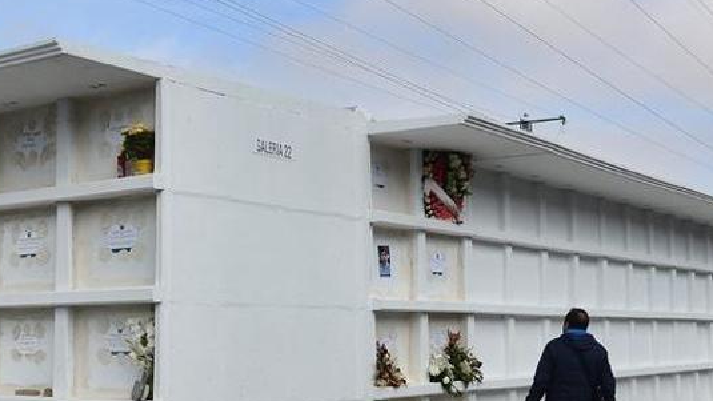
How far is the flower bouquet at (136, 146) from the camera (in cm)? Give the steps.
Edges: (136, 124), (136, 175)
Real size ≈ 38.3 cm
Size in pixels = 175 − 124 = 51 px
Focal length ≈ 1210 px
Depth = focal length × real size / size in pixels = 1210 × 38.3 / 51 = 908.7 cm
